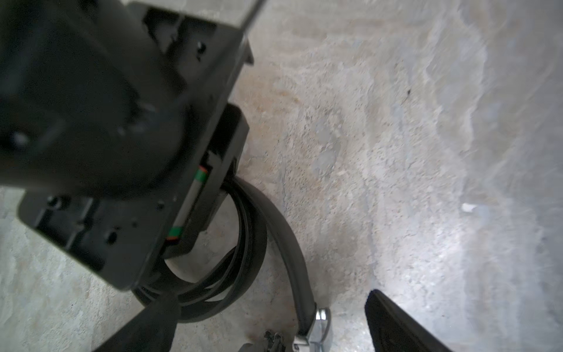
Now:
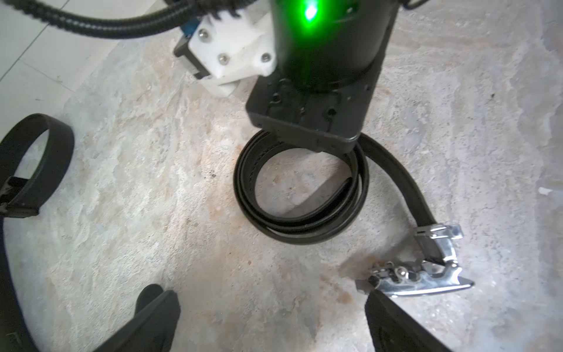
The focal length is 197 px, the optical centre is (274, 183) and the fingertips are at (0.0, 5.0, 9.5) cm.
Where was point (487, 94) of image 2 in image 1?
[403, 91]
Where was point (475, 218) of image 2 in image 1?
[397, 248]
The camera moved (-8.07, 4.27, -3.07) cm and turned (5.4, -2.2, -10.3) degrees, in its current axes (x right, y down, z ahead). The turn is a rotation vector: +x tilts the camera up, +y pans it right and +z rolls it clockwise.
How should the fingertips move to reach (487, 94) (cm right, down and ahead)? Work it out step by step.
Match in image 1: (403, 91)
Lens distortion: small
With the camera's turn undone = (403, 91) rotated by (-5.4, 2.2, 10.3) degrees = (422, 135)
Shift in x = 422 - 487 = -65 px
Pixels from centre = 422 - 274 = 148 px
Depth = (focal length × move right - pixels from centre × move ahead) / shift = (197 × (-8.07) - 148 × (-3.07)) / (-65) = (-1589.79 - (-454.36)) / (-65) = -1135.43 / (-65) = 17.5 cm
Right of the camera ≈ 19.0 cm
Down from the camera ≈ -7.5 cm
From the fingertips = (right, down, depth) - fingertips = (19.0, -7.5, 17.5) - (0.0, 5.0, 9.5) = (19.0, -12.5, 8.0) cm
Is that point where the fingertips would close? no
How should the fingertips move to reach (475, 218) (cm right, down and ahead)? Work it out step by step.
Match in image 1: (397, 248)
Lens distortion: small
With the camera's turn undone = (397, 248) rotated by (-5.4, 2.2, 10.3) degrees = (397, 295)
Shift in x = 397 - 475 = -78 px
Pixels from centre = 397 - 274 = 123 px
Depth = (focal length × move right - pixels from centre × move ahead) / shift = (197 × (-8.07) - 123 × (-3.07)) / (-78) = (-1589.79 - (-377.61)) / (-78) = -1212.18 / (-78) = 15.5 cm
Right of the camera ≈ 15.9 cm
Down from the camera ≈ 2.5 cm
From the fingertips = (right, down, depth) - fingertips = (15.9, 2.5, 15.5) - (0.0, 5.0, 9.5) = (15.9, -2.5, 6.0) cm
Is that point where the fingertips would close? no
